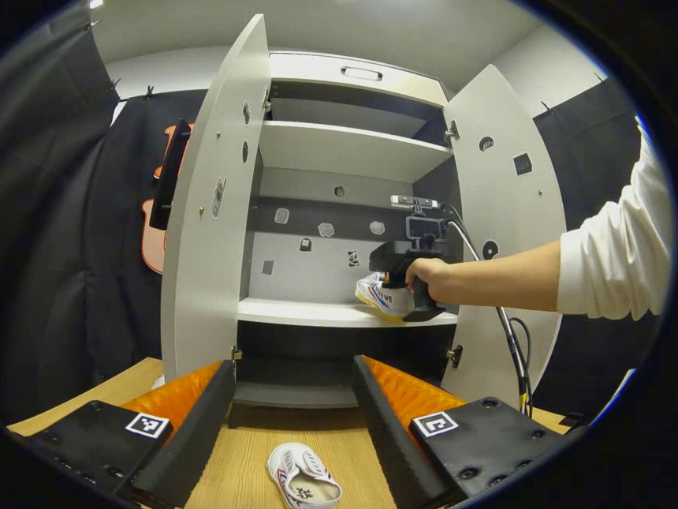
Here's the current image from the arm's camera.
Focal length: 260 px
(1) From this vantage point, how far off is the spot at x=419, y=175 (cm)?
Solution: 69.1 centimeters
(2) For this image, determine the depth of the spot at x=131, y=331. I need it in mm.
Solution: 645 millimeters
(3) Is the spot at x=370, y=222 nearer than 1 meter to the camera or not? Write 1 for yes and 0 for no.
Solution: 1
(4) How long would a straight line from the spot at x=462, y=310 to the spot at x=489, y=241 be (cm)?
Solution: 16.5 centimeters
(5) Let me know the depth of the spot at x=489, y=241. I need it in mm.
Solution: 434 millimeters
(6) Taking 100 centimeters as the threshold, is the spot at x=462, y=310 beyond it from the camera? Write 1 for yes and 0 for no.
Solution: 0
